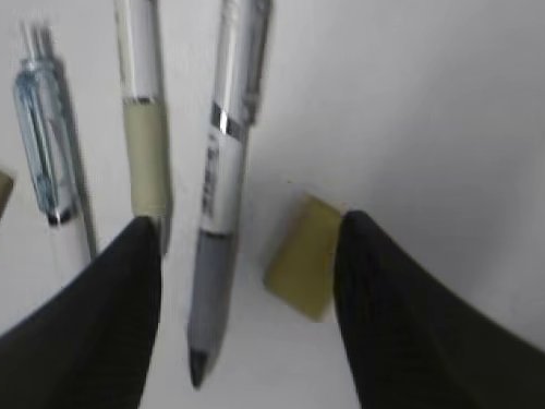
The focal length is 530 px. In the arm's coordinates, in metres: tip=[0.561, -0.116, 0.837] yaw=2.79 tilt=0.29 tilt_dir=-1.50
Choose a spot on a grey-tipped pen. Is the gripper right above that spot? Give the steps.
Grey-tipped pen: at (225, 154)
Where the gripper would land: (265, 201)
Error right in the image ≈ -0.013 m
Error up in the image ≈ 0.015 m
Image right, in the arm's axes = (cos(yaw), sin(yaw)) = (cos(2.79), sin(2.79)) = (-0.939, 0.344)
Image up, in the arm's axes = (-sin(yaw), cos(yaw)) = (-0.344, -0.939)
Move = error right * image right + error up * image up = -0.013 * (-0.939, 0.344) + 0.015 * (-0.344, -0.939) = (0.007, -0.019) m
Target = tip + move = (0.561, -0.116) + (0.007, -0.019) = (0.568, -0.135) m
Distance to move = sqrt(0.007^2 + (-0.019)^2) = 0.02025 m
Lined up (within 0.02 m)? 0.02025 >= 0.02, so no
